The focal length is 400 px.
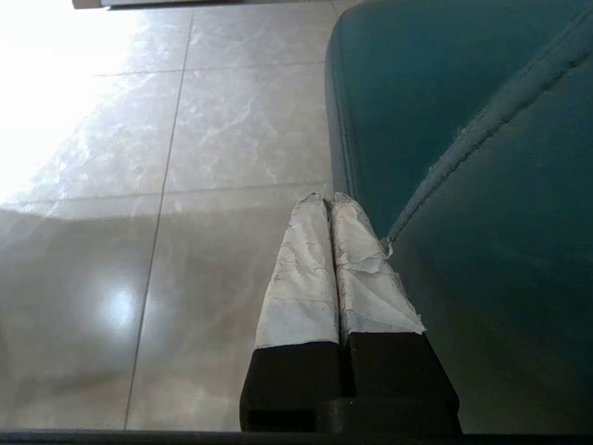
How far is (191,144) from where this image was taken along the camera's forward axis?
113.3cm

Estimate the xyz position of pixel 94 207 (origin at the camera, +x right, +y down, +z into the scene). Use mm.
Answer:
(-498, -37, 980)

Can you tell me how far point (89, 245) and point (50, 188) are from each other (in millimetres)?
239

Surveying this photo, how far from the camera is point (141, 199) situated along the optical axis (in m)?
1.00

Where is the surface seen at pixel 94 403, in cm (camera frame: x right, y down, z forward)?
(-35.7, 32.0, 69.7)

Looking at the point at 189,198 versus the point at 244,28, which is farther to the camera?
the point at 244,28

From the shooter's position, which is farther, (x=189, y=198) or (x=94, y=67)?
(x=94, y=67)

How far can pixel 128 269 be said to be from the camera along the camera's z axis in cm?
87.1

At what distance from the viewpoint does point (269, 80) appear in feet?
4.40

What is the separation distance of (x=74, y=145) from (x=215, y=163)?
1.350ft

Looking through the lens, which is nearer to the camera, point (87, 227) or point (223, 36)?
point (87, 227)

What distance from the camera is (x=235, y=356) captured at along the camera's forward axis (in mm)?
754

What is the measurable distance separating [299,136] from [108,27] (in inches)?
38.74

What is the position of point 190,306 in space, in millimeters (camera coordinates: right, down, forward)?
(-217, 171, 817)

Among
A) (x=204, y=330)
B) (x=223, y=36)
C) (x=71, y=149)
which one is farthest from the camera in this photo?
(x=223, y=36)

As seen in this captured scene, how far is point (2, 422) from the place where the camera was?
669 millimetres

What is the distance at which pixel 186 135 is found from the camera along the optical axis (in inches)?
45.52

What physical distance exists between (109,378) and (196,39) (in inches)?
48.79

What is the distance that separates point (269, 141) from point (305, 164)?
0.14m

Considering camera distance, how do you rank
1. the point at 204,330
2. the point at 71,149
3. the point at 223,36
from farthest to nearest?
the point at 223,36 > the point at 71,149 > the point at 204,330

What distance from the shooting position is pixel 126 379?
0.73 m

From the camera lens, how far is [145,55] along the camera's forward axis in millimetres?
1425

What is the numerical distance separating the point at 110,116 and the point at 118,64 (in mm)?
294
